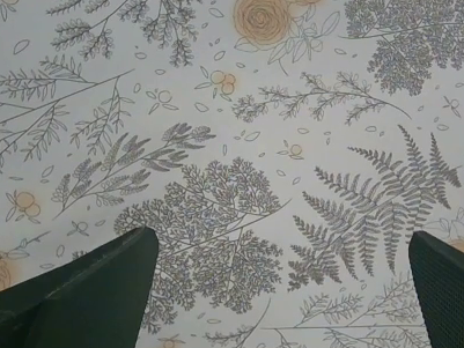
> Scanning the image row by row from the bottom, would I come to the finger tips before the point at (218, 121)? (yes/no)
yes
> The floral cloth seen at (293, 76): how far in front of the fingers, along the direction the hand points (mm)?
176
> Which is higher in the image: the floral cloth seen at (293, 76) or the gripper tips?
the floral cloth seen at (293, 76)
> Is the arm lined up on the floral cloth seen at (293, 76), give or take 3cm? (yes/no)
no
